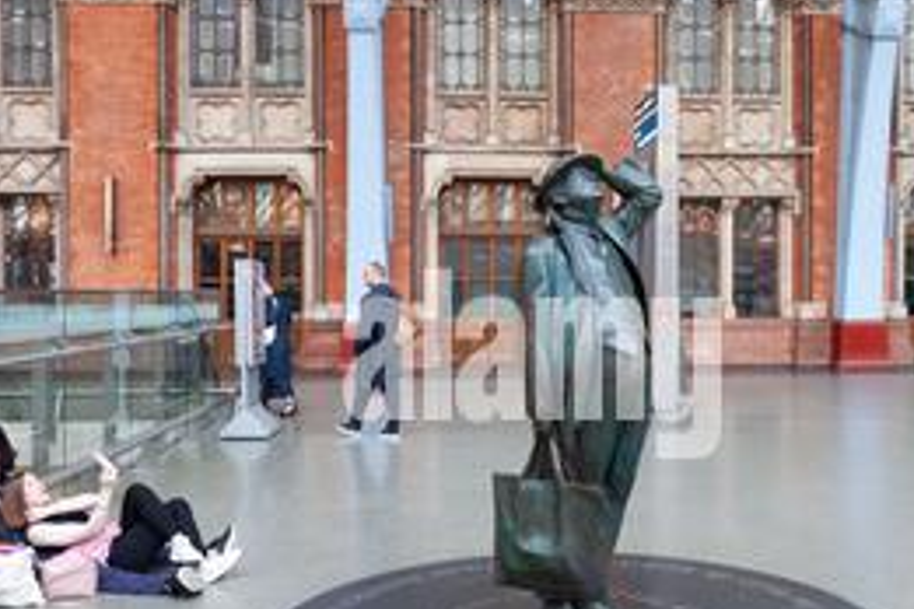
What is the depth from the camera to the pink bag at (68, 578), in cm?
525.0
